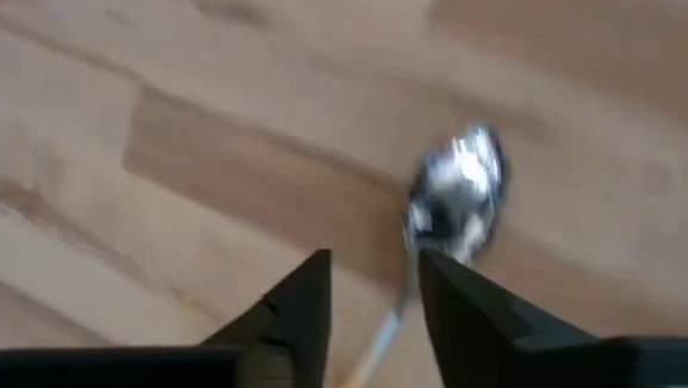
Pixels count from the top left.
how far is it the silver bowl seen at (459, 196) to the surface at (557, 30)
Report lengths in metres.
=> Roughly 0.066 metres
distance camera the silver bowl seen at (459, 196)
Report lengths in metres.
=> Roughly 0.150 metres
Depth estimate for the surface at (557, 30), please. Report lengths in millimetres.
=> Roughly 132 millimetres
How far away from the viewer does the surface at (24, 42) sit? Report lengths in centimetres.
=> Roughly 17.7 centimetres
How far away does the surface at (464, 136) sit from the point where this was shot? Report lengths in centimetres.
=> Roughly 14.6 centimetres
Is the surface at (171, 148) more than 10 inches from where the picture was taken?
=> Nope
